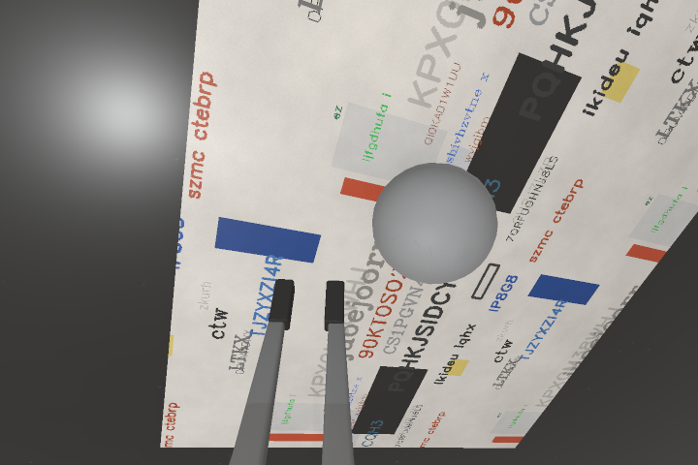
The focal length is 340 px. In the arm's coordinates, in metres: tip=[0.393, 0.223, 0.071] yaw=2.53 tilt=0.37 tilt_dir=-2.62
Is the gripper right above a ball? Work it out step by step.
Ball: at (434, 223)
Spot straight below the gripper: (299, 198)
Error right in the picture ≈ 0.059 m
Error up in the picture ≈ 0.010 m (measured in the arm's xy plane; from this camera angle, the point appears below the landing spot)
Picture right, in the arm's axes = (cos(yaw), sin(yaw)) = (cos(2.53), sin(2.53)) = (-0.819, 0.574)
Picture up, in the arm's axes = (-sin(yaw), cos(yaw)) = (-0.574, -0.819)
Move = error right · picture right + error up · picture up = 0.059 · (-0.819, 0.574) + 0.010 · (-0.574, -0.819) = (-0.054, 0.026) m
Goal = tip + move = (0.393, 0.223) + (-0.054, 0.026) = (0.339, 0.249) m
Distance to move = √((-0.054)² + 0.026²) = 0.060 m
Lined up (within 0.02 m)? 0.060 ≥ 0.02, so no
